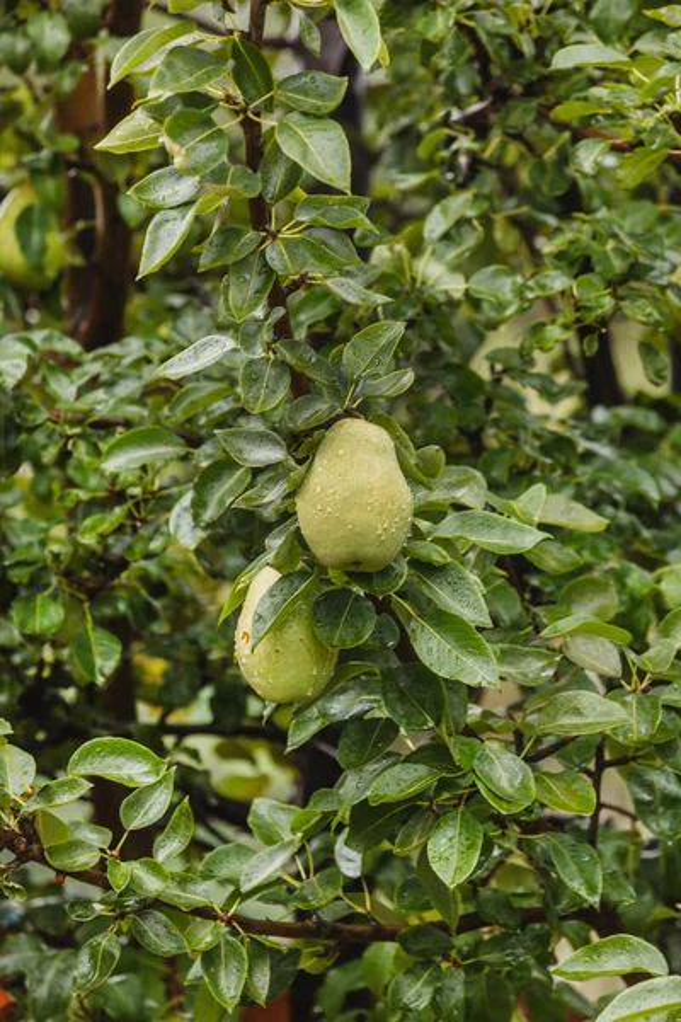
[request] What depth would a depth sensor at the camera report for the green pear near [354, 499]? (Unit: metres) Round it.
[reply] 1.2
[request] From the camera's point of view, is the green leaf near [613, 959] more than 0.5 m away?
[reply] Yes.
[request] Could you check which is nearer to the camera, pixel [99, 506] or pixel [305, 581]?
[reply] pixel [305, 581]
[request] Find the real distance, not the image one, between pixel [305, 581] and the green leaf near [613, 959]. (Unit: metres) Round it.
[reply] 0.3
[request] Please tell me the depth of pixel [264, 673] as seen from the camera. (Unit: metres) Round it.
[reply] 1.3
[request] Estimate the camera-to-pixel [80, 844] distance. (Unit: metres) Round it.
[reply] 1.3
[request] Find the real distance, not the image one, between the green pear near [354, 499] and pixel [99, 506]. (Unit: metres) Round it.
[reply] 0.5
